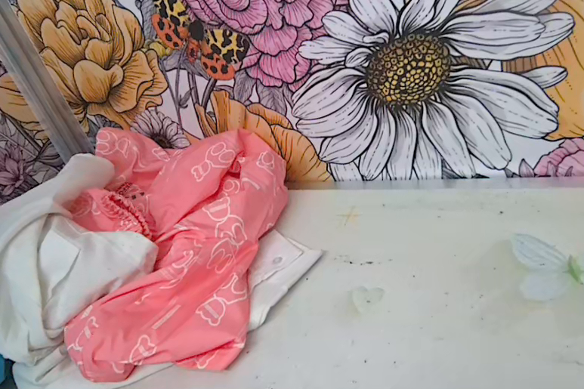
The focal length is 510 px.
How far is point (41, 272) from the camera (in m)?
0.532
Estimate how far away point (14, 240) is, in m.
0.540
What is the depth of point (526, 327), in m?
0.417
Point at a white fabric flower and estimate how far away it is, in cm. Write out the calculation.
Location: (404, 112)
Edges: (302, 47), (560, 82)
Size in pixels = √((560 − 302)² + (82 − 47)²) = 260 px
Real size ≈ 28.9 cm
Depth = focal length × real size ÷ size in pixels = 510 × 28.9 ÷ 260 = 56.7 cm
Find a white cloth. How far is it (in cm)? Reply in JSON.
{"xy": [41, 267], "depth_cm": 53.3}
